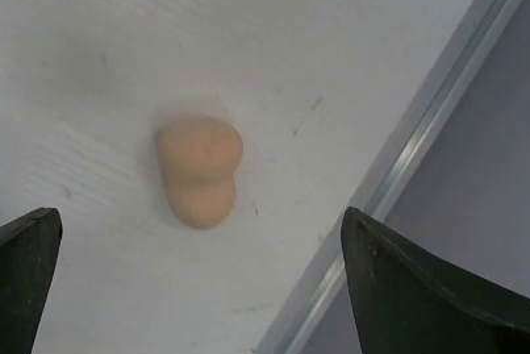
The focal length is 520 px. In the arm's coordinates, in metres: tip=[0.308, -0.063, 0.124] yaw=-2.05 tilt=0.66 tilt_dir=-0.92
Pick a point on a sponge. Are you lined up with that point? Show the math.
Sponge: pixel (199, 171)
Going straight down, the gripper lands at: (137, 132)
Gap right in the image ≈ 0.022 m
Gap up in the image ≈ -0.011 m
Image right, in the arm's axes = (cos(yaw), sin(yaw)) = (cos(-2.05), sin(-2.05)) = (-0.461, -0.887)
Image up, in the arm's axes = (-sin(yaw), cos(yaw)) = (0.887, -0.461)
Move = gap right × image right + gap up × image up = 0.022 × (-0.461, -0.887) + (-0.011) × (0.887, -0.461) = (-0.020, -0.014) m
Target = tip + move = (0.308, -0.063) + (-0.020, -0.014) = (0.288, -0.077) m
Distance to move = √((-0.020)² + (-0.014)²) = 0.024 m
Lined up (within 0.02 m)? 0.024 ≥ 0.02, so no
